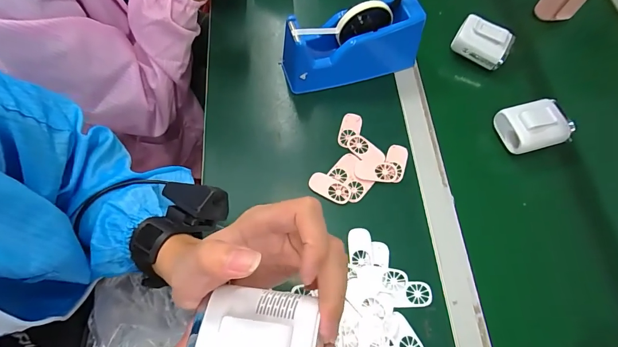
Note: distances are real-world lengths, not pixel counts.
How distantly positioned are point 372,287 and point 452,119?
356 mm

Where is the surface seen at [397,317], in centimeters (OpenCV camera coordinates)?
(10.4, 16.9, 41.4)

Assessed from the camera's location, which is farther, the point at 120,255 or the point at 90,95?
the point at 90,95

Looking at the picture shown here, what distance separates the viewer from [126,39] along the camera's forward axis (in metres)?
0.542

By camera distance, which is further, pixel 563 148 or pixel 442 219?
pixel 563 148

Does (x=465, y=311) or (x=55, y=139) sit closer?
(x=55, y=139)

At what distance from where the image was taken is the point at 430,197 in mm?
476

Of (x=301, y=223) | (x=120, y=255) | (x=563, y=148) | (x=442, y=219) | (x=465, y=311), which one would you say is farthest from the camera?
(x=563, y=148)

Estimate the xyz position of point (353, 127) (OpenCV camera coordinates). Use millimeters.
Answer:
(65, -67, 520)

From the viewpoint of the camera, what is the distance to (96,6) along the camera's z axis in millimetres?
518

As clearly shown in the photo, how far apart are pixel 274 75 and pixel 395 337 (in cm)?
40.3

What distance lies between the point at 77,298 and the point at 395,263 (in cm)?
34.7

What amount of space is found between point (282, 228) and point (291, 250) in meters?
0.025

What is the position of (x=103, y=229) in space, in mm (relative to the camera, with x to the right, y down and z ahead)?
(-180, 49, 309)

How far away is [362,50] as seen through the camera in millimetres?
505

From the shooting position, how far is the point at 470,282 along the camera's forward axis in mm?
435

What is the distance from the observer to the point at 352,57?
0.511m

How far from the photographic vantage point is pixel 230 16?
2.122 ft

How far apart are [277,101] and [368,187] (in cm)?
19.2

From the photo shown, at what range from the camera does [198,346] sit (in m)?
0.224

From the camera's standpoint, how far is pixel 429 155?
497 millimetres

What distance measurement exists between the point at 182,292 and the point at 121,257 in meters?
0.128

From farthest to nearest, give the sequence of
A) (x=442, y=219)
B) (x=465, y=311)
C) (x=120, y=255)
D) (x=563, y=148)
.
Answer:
(x=563, y=148), (x=442, y=219), (x=465, y=311), (x=120, y=255)
